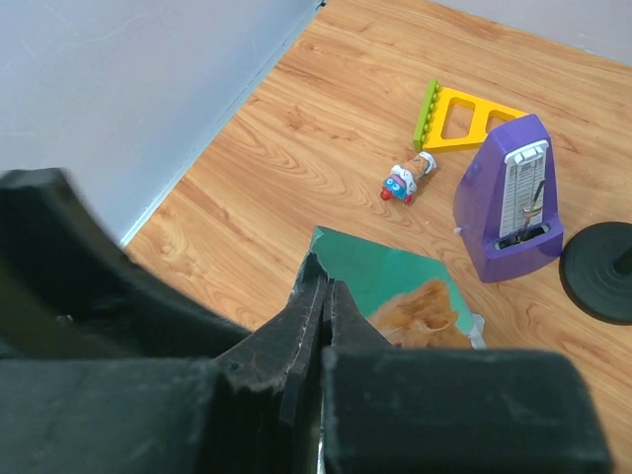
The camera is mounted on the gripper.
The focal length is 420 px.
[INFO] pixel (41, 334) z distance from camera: 0.107 meters
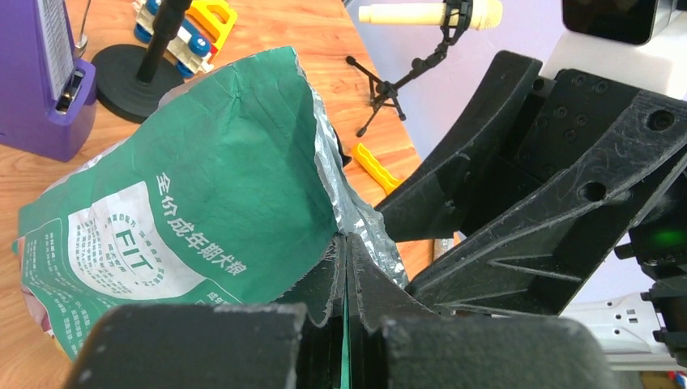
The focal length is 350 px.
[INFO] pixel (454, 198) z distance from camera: 0.180 meters
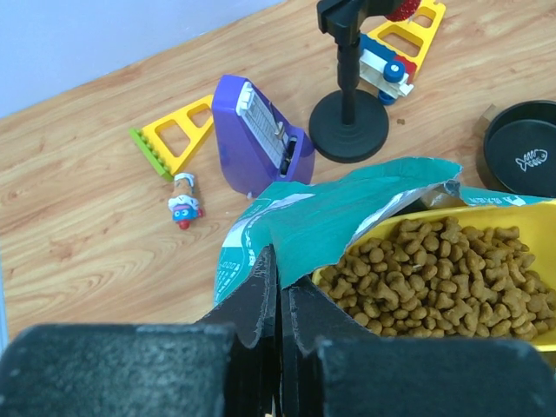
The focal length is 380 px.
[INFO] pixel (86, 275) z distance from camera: 0.542 meters
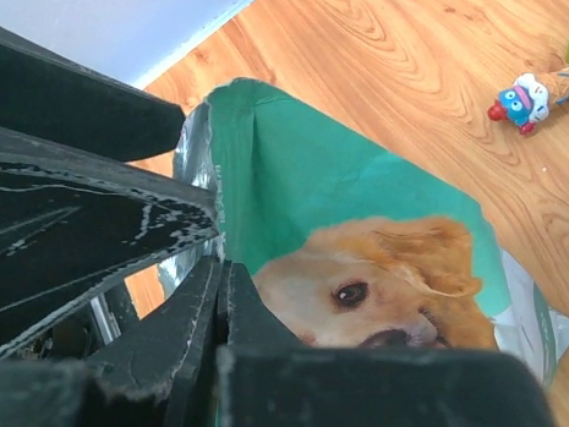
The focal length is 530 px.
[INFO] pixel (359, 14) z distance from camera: 0.564 meters
